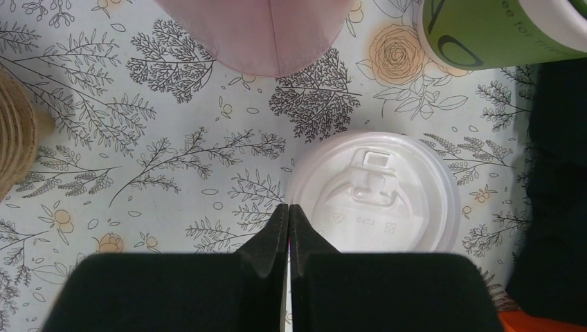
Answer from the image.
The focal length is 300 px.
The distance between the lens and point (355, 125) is 0.202 m.
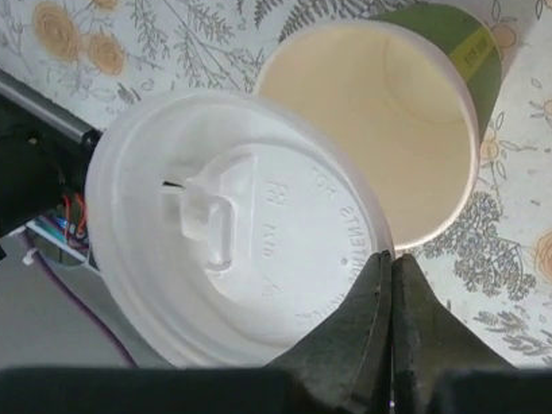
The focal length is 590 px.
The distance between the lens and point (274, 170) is 0.162 m.
